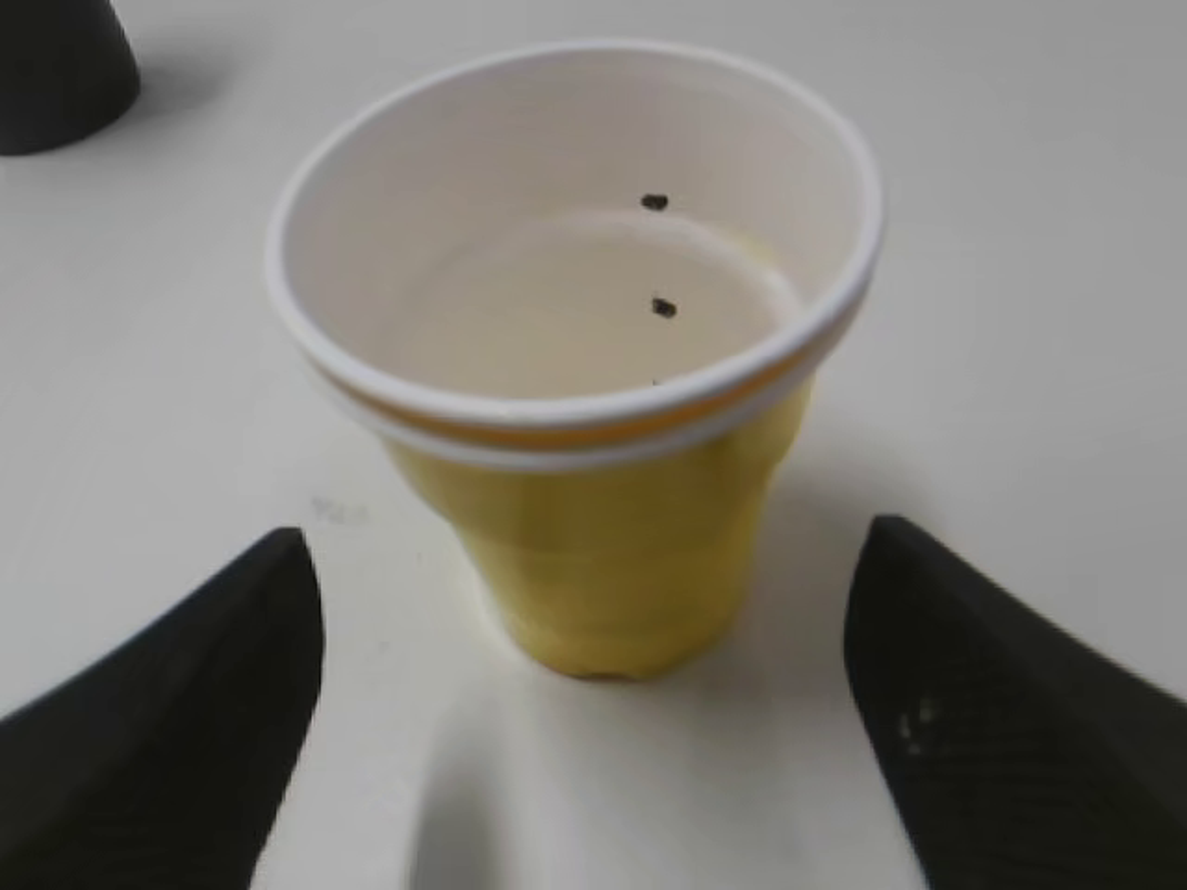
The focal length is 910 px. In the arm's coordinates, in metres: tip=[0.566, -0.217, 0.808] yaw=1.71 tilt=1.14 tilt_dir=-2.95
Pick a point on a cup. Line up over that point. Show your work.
Cup: at (575, 267)
Where the gripper would land: (588, 602)
Offset right in the image ≈ 0.001 m
Offset up in the image ≈ 0.048 m
Image right, in the arm's axes = (cos(yaw), sin(yaw)) = (cos(1.71), sin(1.71)) = (-0.139, 0.990)
Image up, in the arm's axes = (-sin(yaw), cos(yaw)) = (-0.990, -0.139)
Move = offset right × image right + offset up × image up = 0.001 × (-0.139, 0.990) + 0.048 × (-0.990, -0.139) = (-0.048, -0.006) m
New position = tip + move = (0.566, -0.217) + (-0.048, -0.006) = (0.518, -0.223) m
Length of the move = √((-0.048)² + (-0.006)²) = 0.048 m
Already lined up (within 0.02 m)? 0.048 ≥ 0.02, so no
